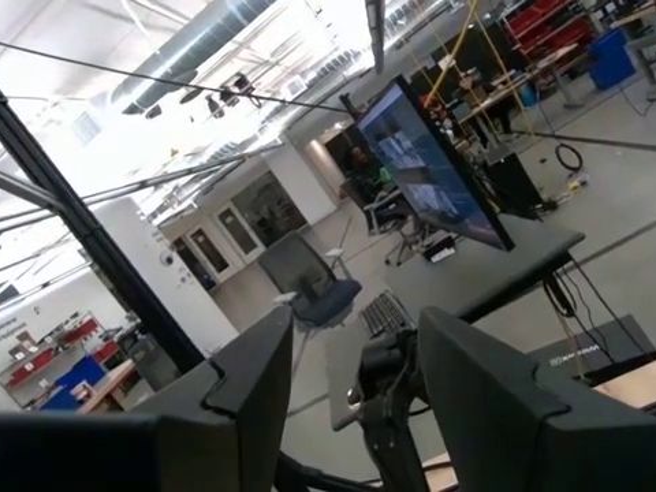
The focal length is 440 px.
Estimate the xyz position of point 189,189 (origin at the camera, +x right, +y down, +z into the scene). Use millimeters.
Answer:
(-1531, -626, 4852)

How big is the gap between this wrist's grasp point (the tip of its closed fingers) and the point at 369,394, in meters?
0.496

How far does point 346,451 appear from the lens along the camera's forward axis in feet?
8.248

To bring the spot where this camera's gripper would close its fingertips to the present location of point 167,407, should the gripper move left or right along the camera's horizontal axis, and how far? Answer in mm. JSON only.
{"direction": "left", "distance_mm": 29}

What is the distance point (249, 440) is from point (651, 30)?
19.552ft

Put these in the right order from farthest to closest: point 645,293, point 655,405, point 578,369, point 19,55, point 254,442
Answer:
1. point 19,55
2. point 645,293
3. point 578,369
4. point 655,405
5. point 254,442

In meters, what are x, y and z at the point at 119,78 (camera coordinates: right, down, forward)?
(-1.692, -1.358, 3.538)

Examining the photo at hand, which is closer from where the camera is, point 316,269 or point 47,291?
point 316,269

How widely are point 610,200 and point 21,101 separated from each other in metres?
4.344

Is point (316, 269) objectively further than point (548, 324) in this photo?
Yes

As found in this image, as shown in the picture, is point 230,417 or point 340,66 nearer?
point 230,417

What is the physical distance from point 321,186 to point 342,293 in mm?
1955

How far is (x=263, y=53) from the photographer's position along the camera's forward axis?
183.22 inches

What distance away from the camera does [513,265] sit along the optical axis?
3.667 feet

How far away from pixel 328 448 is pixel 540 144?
403.9 centimetres

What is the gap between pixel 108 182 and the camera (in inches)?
160.11

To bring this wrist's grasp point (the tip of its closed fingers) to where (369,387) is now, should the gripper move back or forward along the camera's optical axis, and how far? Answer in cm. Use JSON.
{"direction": "forward", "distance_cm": 47.0}

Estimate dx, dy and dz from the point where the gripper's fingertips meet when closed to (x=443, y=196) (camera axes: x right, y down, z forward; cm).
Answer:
(27.3, -14.1, 98.3)

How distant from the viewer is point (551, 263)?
42.21 inches

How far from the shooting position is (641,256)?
249.9cm

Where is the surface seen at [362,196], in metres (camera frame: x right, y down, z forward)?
(0.368, -0.534, 4.778)

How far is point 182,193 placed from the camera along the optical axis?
4.849 m

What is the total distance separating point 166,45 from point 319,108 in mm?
1940

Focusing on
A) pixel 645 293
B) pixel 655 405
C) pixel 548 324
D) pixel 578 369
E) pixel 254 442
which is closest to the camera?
pixel 254 442

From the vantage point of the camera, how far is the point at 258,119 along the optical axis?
4834 millimetres

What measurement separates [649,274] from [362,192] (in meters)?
2.850

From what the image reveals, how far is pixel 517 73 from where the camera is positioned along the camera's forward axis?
5.151 m
